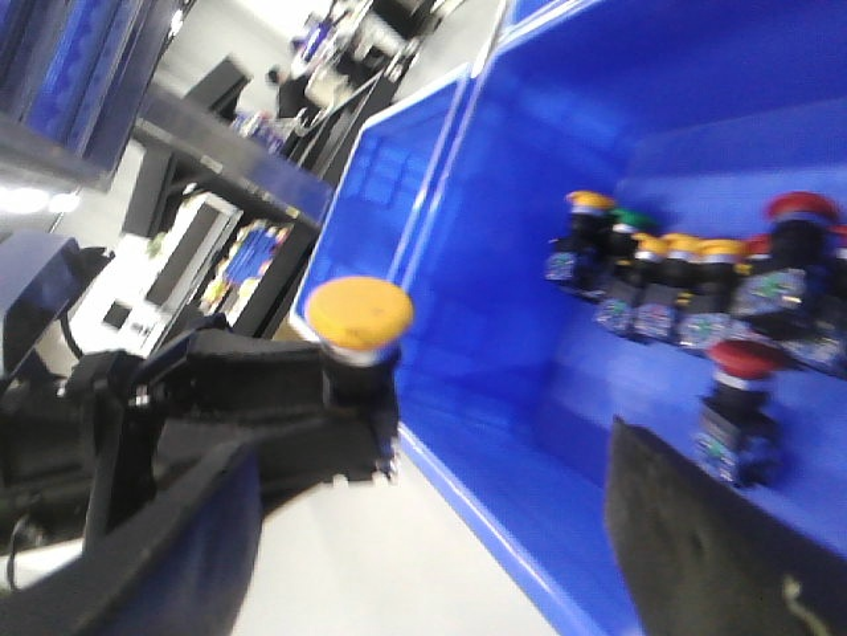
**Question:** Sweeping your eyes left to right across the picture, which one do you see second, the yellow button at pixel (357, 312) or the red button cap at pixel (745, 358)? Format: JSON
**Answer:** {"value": "the red button cap"}

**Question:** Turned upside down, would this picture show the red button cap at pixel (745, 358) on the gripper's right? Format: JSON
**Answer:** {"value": "no"}

